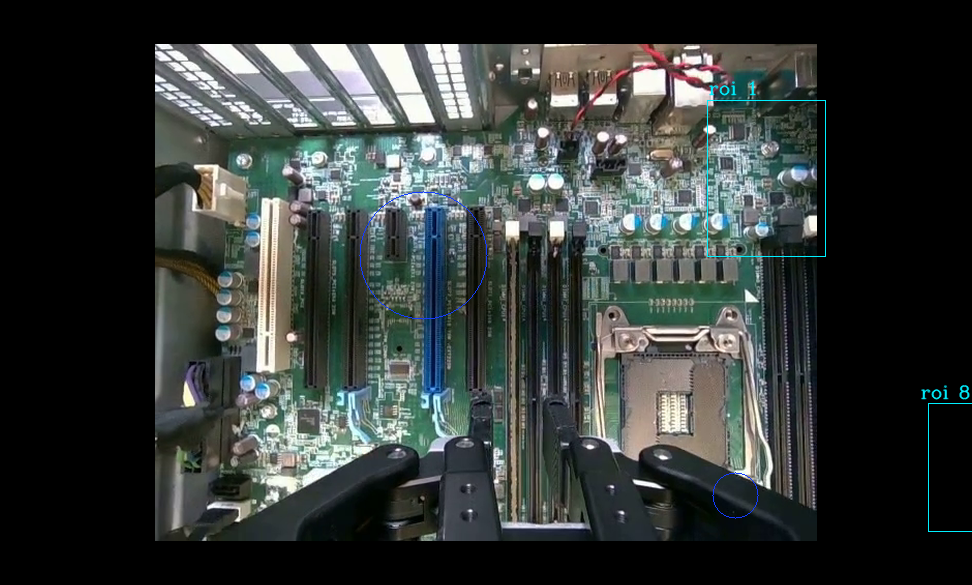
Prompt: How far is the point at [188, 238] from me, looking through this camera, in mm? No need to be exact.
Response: 201 millimetres.

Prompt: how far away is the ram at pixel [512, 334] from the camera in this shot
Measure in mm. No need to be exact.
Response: 198 millimetres.

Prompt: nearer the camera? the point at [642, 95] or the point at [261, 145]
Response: The point at [642, 95].

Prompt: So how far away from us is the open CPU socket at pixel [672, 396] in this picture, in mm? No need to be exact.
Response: 193 millimetres.

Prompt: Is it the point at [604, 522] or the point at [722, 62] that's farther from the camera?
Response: The point at [722, 62].

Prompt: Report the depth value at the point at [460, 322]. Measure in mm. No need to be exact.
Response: 204 millimetres.

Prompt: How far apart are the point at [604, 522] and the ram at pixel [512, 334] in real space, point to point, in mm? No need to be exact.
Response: 127 millimetres.

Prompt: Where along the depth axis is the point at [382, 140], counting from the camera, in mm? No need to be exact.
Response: 212 millimetres.

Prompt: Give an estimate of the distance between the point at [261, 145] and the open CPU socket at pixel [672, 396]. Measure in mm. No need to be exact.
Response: 247 millimetres.

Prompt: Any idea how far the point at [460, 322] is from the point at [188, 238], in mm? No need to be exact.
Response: 142 millimetres.

